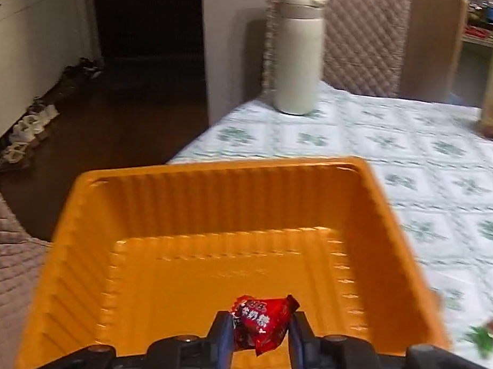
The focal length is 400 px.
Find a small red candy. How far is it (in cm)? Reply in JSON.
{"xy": [262, 323], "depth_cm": 14.5}
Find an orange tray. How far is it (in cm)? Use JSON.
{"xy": [158, 248], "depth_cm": 36.7}
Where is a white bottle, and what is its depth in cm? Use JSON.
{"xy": [300, 24], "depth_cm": 48.8}
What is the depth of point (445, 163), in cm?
49.4
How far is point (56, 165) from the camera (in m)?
1.80
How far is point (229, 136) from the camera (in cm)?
52.3
